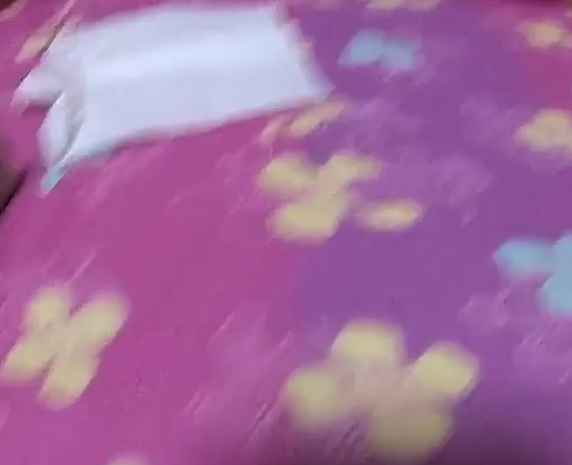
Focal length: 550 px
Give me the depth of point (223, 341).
It's about 14.2 centimeters away.
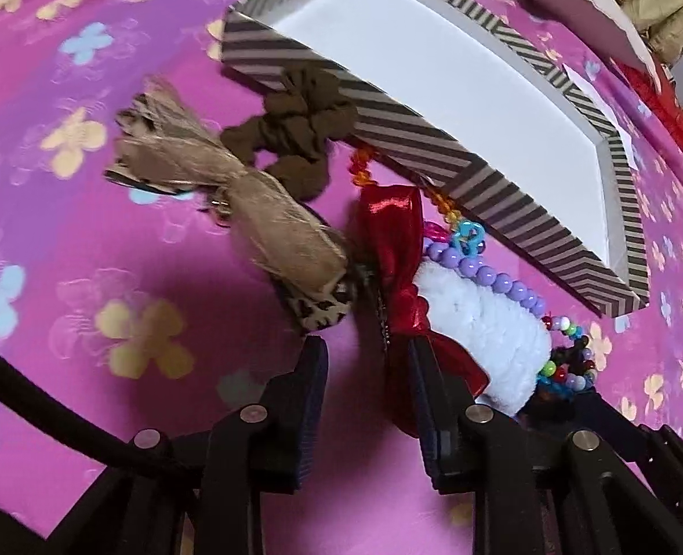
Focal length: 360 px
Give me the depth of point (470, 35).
It's about 27.9 centimeters away.
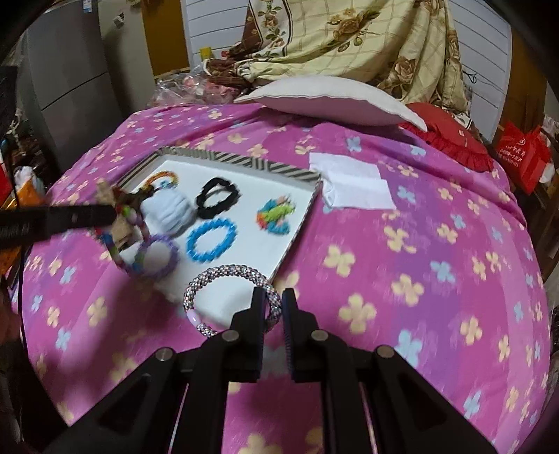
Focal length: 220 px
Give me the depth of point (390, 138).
It's about 40.8 centimeters away.
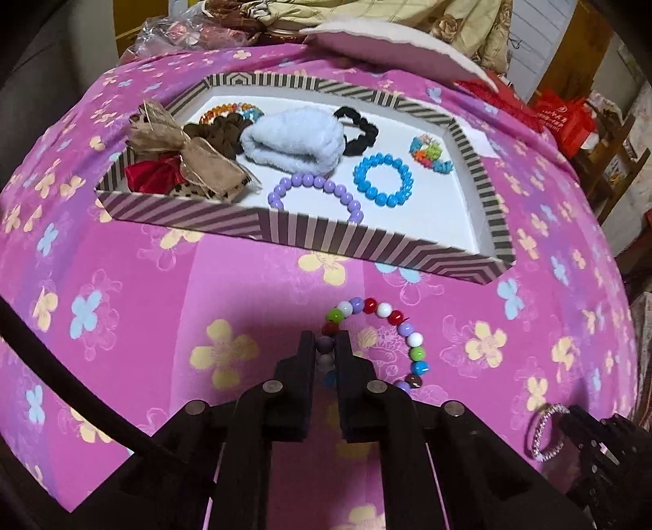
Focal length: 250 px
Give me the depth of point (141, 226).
It's about 15.7 centimeters away.
